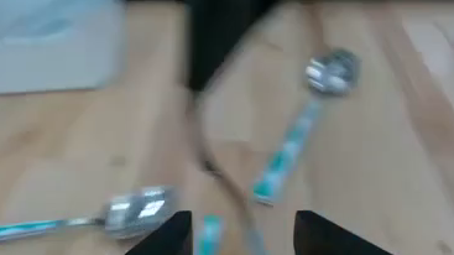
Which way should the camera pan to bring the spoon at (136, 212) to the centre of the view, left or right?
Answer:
left
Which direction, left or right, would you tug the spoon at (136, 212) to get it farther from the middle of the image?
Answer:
left
